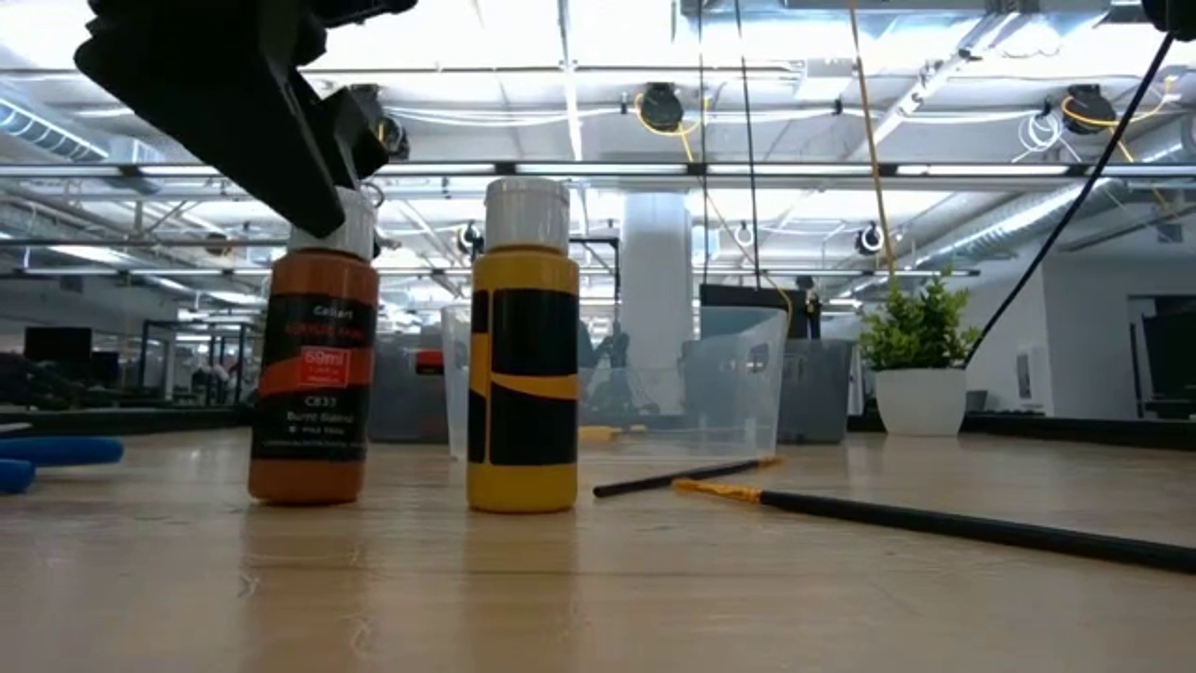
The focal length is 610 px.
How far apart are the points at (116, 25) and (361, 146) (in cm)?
14.0
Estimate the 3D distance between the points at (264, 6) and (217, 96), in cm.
3.2
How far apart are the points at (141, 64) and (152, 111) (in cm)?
1.4
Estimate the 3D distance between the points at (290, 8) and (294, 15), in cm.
0.3
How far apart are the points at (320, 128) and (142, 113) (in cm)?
6.4
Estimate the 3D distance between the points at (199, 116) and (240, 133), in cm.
1.3
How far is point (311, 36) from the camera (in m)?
0.25
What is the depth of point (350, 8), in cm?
25.0
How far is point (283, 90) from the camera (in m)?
0.20
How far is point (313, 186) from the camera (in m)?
0.19
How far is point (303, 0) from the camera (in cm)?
24.0
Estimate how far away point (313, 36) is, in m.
0.25
